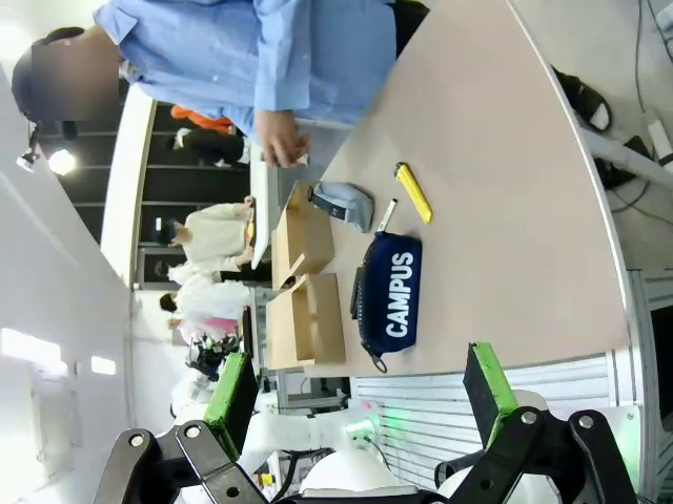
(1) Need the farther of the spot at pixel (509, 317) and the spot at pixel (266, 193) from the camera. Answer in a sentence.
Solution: Of the spot at pixel (509, 317) and the spot at pixel (266, 193), the one sitting further away is the spot at pixel (266, 193).
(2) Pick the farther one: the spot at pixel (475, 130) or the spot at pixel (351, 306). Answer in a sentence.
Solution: Between the spot at pixel (475, 130) and the spot at pixel (351, 306), the one lying at greater depth is the spot at pixel (351, 306).
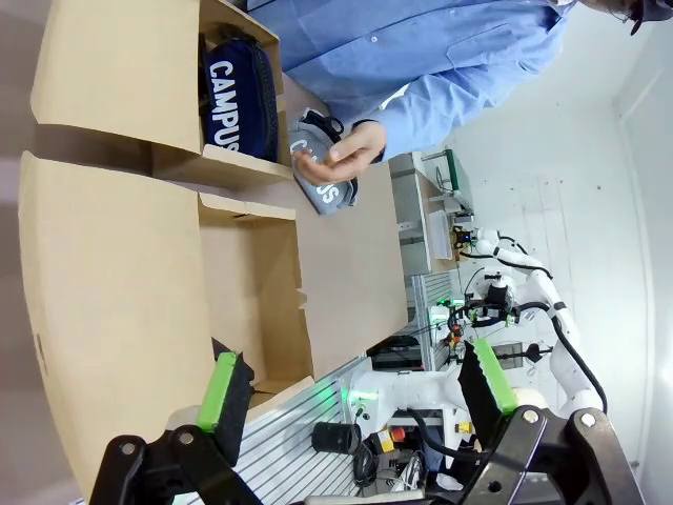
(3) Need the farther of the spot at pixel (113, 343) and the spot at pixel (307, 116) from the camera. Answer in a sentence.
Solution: Of the spot at pixel (113, 343) and the spot at pixel (307, 116), the one sitting further away is the spot at pixel (307, 116).
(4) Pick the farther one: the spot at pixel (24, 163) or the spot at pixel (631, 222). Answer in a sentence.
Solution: Between the spot at pixel (24, 163) and the spot at pixel (631, 222), the one lying at greater depth is the spot at pixel (631, 222).
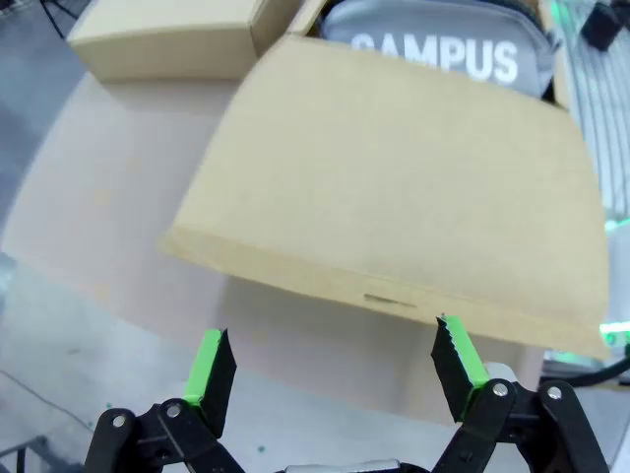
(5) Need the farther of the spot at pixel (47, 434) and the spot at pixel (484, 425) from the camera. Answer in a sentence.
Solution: Of the spot at pixel (47, 434) and the spot at pixel (484, 425), the one sitting further away is the spot at pixel (47, 434).
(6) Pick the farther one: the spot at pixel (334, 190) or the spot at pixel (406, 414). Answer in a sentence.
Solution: Between the spot at pixel (334, 190) and the spot at pixel (406, 414), the one lying at greater depth is the spot at pixel (406, 414).
